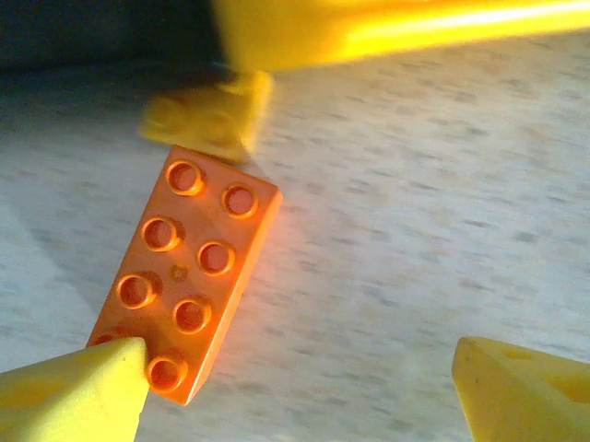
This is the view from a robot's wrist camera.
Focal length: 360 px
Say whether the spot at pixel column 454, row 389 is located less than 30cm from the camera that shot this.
yep

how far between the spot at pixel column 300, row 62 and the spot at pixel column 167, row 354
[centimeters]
approx 8.1cm

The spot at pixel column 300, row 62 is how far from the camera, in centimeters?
Around 8.6cm.

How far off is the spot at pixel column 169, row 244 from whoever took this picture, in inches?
The camera is 3.6in from the spot at pixel column 169, row 244.

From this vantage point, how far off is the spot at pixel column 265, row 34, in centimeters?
It's 7.9cm away.

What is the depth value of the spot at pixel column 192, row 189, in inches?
It's about 3.7in away.

